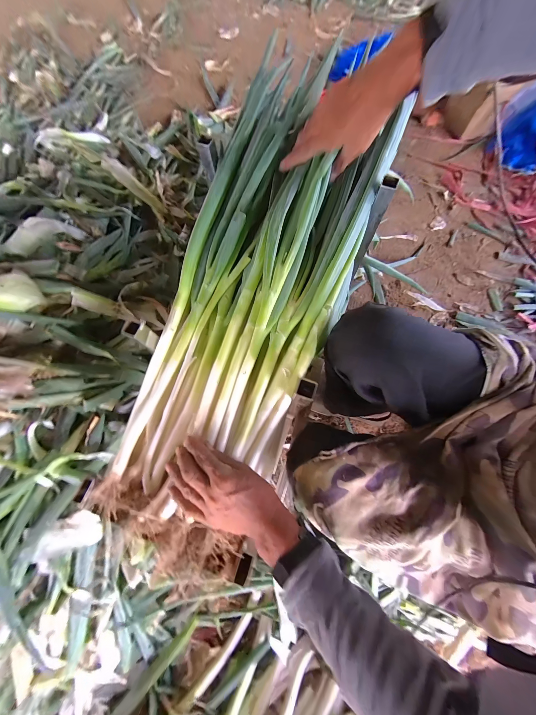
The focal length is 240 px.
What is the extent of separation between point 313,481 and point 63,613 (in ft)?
2.068

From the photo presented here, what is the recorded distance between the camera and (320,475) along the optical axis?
0.330 metres

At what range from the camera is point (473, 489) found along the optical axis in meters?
0.331

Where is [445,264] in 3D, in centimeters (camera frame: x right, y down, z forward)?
(64.6, -34.0, 86.9)

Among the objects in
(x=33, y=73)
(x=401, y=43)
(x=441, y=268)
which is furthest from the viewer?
(x=33, y=73)

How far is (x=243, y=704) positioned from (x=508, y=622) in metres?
0.617

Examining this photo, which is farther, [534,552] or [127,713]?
[127,713]

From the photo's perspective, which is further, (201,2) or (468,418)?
(201,2)

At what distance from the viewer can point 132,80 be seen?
4.084 ft

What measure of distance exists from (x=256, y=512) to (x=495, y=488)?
31.8cm

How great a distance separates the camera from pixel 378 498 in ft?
1.041

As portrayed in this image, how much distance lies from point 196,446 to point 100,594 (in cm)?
49.3

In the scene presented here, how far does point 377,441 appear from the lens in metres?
0.372

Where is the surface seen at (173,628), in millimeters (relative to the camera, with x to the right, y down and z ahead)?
(-224, 642, 565)

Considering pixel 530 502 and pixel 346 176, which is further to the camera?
pixel 346 176

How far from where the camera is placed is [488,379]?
33.7 cm

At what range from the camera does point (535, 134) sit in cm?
88.2

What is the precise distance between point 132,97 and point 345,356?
1.740m

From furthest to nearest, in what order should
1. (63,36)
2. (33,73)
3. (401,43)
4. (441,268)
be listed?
(63,36) → (33,73) → (441,268) → (401,43)

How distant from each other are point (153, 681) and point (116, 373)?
27.40 inches

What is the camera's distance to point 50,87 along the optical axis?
49.54 inches

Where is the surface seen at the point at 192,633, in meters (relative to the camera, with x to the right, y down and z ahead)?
(-0.179, 0.653, 0.565)

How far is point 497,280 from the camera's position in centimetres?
82.5
